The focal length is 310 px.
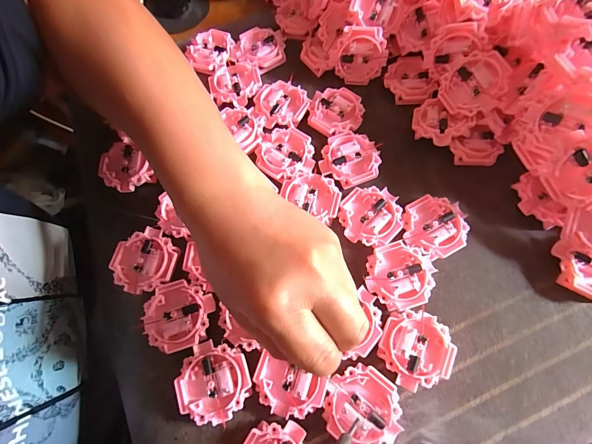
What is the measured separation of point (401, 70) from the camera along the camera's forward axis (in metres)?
0.31

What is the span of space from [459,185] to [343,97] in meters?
0.14

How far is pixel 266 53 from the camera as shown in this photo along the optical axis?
33.0 centimetres

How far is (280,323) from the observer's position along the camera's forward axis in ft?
0.47

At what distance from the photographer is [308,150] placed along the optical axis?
0.28 meters

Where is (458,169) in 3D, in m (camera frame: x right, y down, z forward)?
(0.152, -0.049, 0.285)

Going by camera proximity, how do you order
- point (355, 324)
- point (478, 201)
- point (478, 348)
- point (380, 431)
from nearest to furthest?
point (355, 324)
point (380, 431)
point (478, 348)
point (478, 201)

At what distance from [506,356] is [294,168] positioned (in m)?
0.23

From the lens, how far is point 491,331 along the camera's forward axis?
233 millimetres

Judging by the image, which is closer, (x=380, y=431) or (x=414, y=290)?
(x=380, y=431)

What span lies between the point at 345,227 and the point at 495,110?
0.548 feet

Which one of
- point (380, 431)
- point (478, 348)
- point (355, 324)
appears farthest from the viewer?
point (478, 348)

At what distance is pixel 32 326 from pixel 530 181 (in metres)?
0.43

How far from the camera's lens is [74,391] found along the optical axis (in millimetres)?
257

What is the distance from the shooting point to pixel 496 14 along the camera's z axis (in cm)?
26.3

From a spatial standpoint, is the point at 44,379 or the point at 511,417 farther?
the point at 44,379

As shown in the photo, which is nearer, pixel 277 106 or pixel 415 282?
pixel 415 282

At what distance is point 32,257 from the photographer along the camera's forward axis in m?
0.25

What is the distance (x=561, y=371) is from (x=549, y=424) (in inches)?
1.54

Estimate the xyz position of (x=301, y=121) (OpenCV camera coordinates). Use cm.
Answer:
(0.5, -9.9, 30.4)

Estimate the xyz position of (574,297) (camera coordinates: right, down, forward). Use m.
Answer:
(0.224, 0.061, 0.240)

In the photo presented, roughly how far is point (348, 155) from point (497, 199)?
14.0cm

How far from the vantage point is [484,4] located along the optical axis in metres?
0.27
